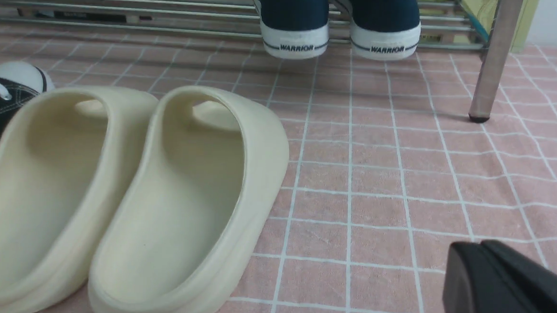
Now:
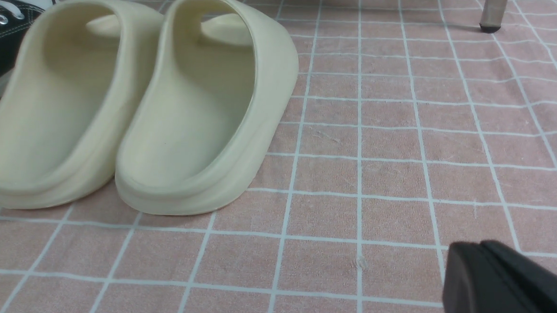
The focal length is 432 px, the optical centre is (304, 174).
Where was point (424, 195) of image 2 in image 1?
[416, 311]
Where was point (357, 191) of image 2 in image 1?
[346, 303]
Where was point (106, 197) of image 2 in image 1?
[77, 304]
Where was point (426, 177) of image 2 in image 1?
[418, 288]
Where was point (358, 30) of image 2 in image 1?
[348, 116]
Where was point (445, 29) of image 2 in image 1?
[435, 117]
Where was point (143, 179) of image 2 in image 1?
[118, 290]
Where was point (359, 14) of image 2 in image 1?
[350, 98]
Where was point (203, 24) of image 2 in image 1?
[194, 108]
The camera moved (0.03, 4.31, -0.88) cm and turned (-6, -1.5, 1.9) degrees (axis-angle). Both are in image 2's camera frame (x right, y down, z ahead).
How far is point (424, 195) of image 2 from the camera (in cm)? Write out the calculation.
Same point in image 1: (416, 311)
Lens distortion: small
Corrected for the turn = (416, 311) rotated by (6, 1.5, -1.9) degrees = (429, 260)
Parallax in y = 260 − 195 = 65 px
Pixels from centre = 260 − 174 = 86 px
Depth = (focal length × move down − pixels from centre × move ahead) ÷ parallax = (432 × 4.31 − 86 × (-0.88)) ÷ 65 = (1861.92 − (-75.68)) ÷ 65 = 1937.6 ÷ 65 = 29.8 cm
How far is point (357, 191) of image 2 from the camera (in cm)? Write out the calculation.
Same point in image 1: (346, 303)
Lens distortion: small
Corrected for the turn = (346, 303) rotated by (6, 1.5, -1.9) degrees = (360, 254)
Parallax in y = 254 − 191 = 63 px
Pixels from centre = 254 − 174 = 80 px
Depth = (focal length × move down − pixels from centre × move ahead) ÷ parallax = (432 × 4.31 − 80 × (-0.88)) ÷ 63 = (1861.92 − (-70.4)) ÷ 63 = 1932.32 ÷ 63 = 30.7 cm
